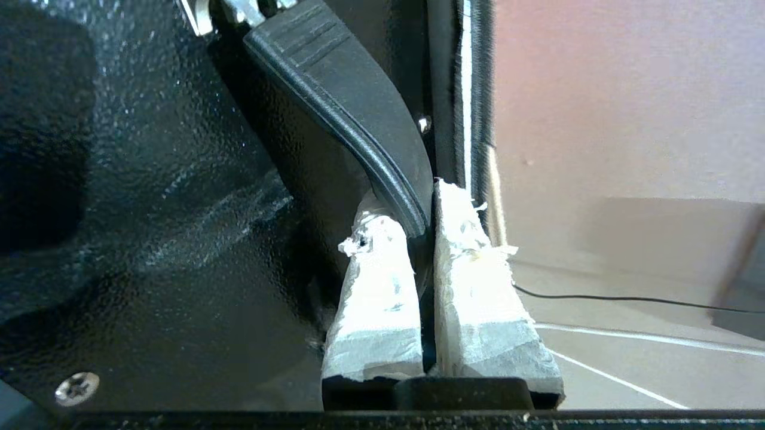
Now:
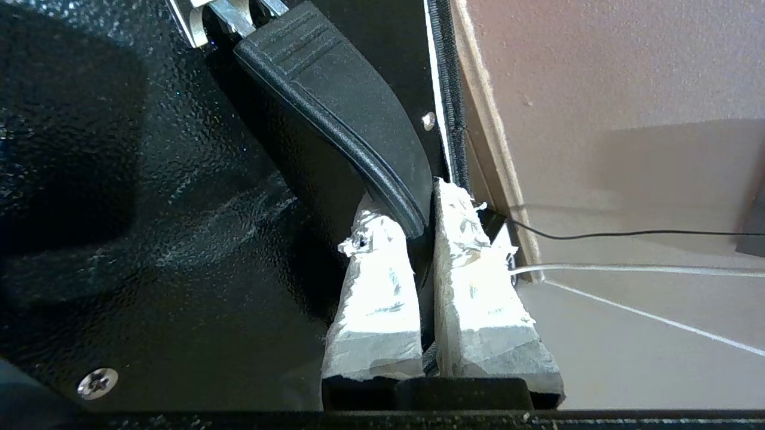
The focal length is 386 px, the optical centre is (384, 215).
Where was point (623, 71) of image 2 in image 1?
[624, 143]
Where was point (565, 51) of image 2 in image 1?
[571, 118]
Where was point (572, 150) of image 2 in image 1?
[565, 212]
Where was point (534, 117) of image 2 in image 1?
[531, 176]
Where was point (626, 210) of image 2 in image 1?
[610, 275]
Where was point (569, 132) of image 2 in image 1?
[564, 194]
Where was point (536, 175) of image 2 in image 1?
[525, 232]
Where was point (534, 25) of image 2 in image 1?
[544, 90]
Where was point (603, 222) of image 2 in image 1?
[586, 285]
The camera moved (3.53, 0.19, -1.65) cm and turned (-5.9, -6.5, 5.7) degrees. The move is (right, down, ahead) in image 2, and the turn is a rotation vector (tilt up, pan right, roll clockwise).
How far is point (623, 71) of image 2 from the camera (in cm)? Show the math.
Match in image 1: (624, 143)
Lens distortion: small
With the camera's turn undone = (624, 143) rotated by (5.9, 6.5, -5.7) degrees = (686, 64)
Disparity in x = 686 - 623 = 63 px
Pixels from centre = 686 - 384 = 302 px
Depth = (focal length * move right - pixels from centre * move ahead) / disparity = (386 * 3.53 - 302 * (-1.65)) / 63 = (1362.58 - (-498.3)) / 63 = 1860.88 / 63 = 29.5 cm
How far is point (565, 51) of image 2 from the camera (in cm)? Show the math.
Match in image 1: (571, 118)
Lens distortion: small
With the camera's turn undone = (571, 118) rotated by (5.9, 6.5, -5.7) degrees = (623, 44)
Disparity in x = 623 - 565 = 58 px
Pixels from centre = 623 - 384 = 239 px
Depth = (focal length * move right - pixels from centre * move ahead) / disparity = (386 * 3.53 - 239 * (-1.65)) / 58 = (1362.58 - (-394.35)) / 58 = 1756.93 / 58 = 30.3 cm
